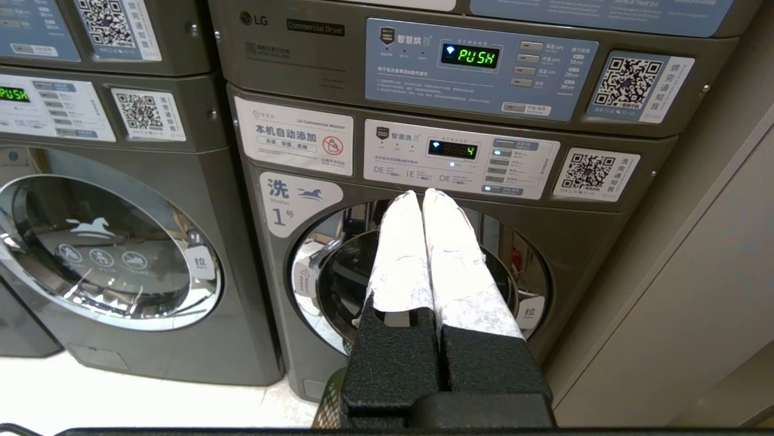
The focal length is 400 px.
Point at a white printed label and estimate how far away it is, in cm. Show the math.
Position in the image: (294, 137)
Edges: (239, 127), (352, 146)
Apparent size = sqrt((352 - 239)^2 + (146 - 127)^2) = 115 px
Physical size: about 18.5 cm
Depth = focal length * physical size / apparent size = 400 * 18.5 / 115 = 64.3 cm
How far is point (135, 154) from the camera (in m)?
0.690
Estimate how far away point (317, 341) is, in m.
0.981
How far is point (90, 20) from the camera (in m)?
0.546
